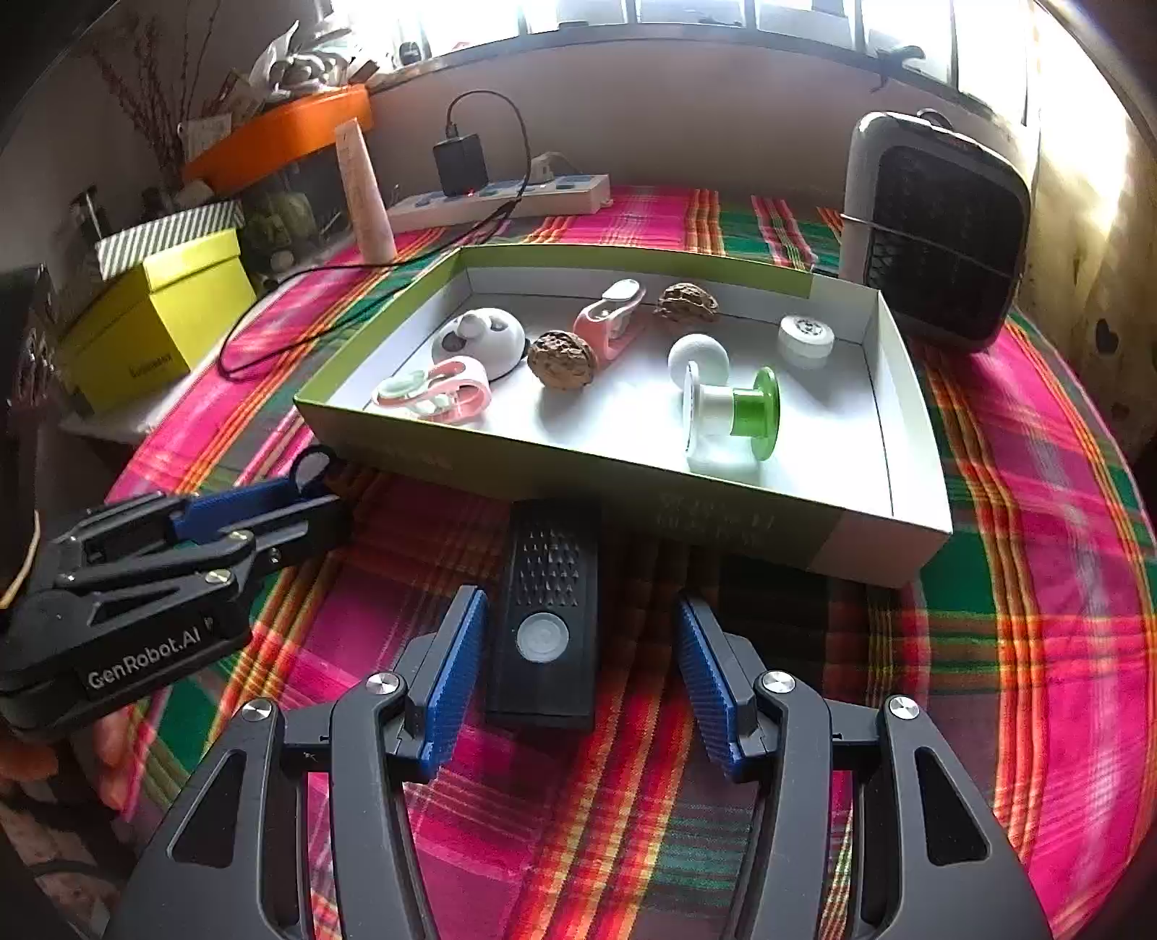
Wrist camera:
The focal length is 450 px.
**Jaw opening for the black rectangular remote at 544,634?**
1.0 inches

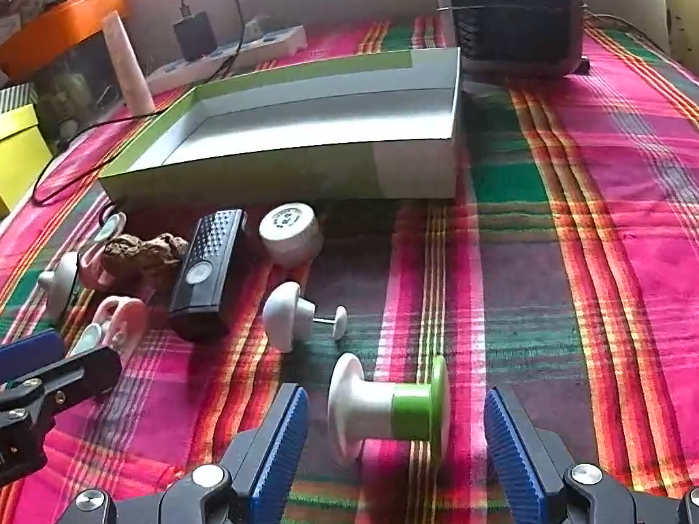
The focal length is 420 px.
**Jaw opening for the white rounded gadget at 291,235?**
1.0 inches

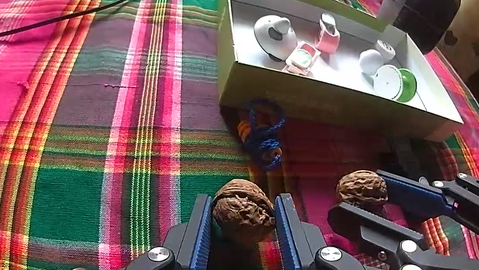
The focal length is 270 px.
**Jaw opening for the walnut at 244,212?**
0.9 inches

